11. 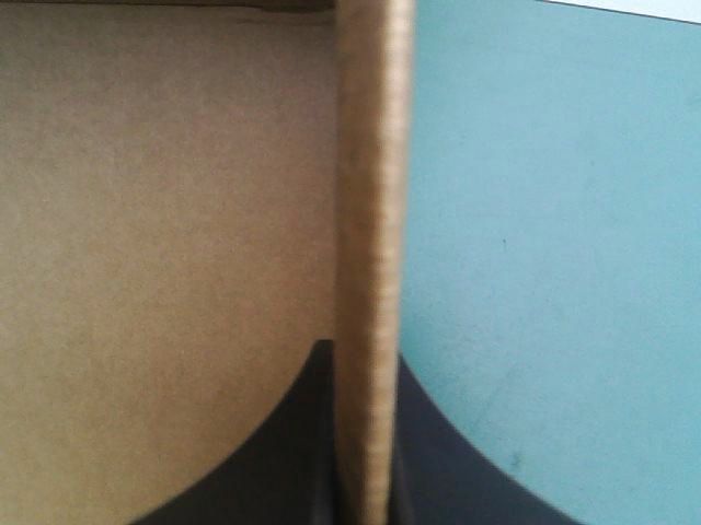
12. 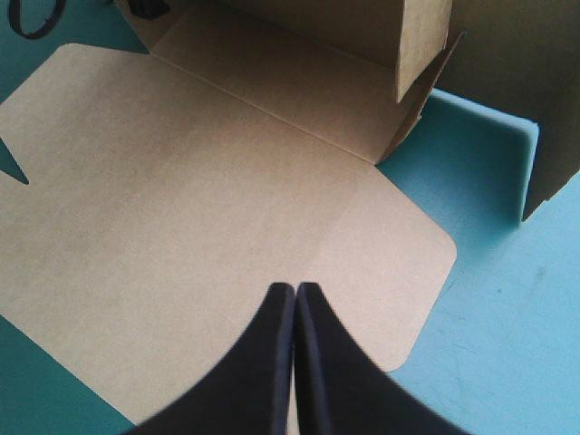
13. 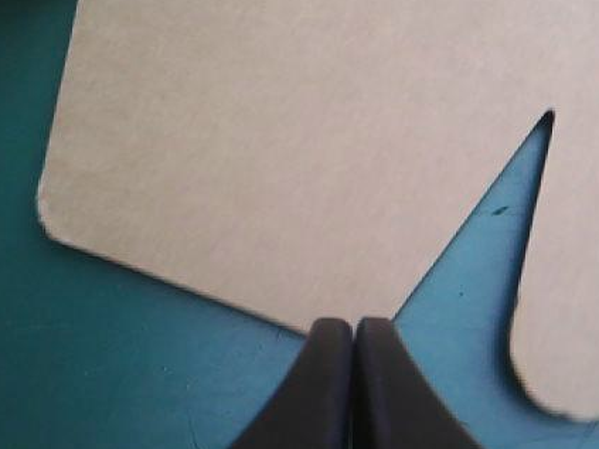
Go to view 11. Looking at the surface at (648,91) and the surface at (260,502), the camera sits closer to the surface at (260,502).
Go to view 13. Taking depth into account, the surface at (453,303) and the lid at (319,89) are 8.7 centimeters apart.
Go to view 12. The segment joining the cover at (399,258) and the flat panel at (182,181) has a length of 21.0 centimeters.
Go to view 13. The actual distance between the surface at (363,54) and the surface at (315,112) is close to 2.9 centimeters.
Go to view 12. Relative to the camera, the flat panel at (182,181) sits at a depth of 42.5 centimeters.
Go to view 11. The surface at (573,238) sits 38.5 centimeters from the camera.
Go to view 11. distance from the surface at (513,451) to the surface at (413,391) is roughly 29.1 centimeters
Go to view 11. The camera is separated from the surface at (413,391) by 9.4 centimeters.
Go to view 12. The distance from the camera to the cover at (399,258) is 37.8 centimeters.
